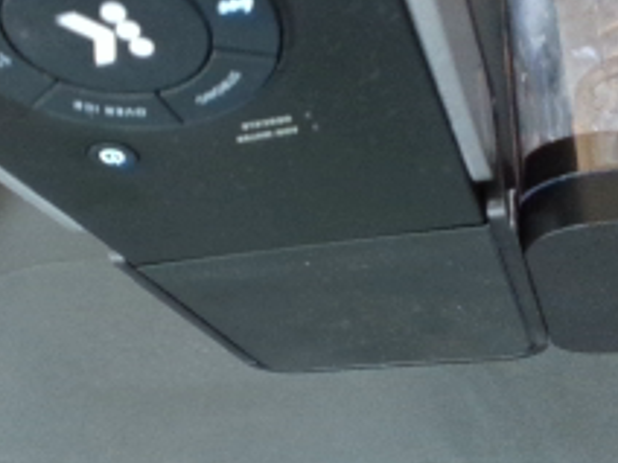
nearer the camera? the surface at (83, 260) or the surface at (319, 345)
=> The surface at (319, 345).
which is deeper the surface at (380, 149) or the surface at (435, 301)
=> The surface at (435, 301).
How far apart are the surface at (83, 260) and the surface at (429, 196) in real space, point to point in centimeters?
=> 38.1 cm.
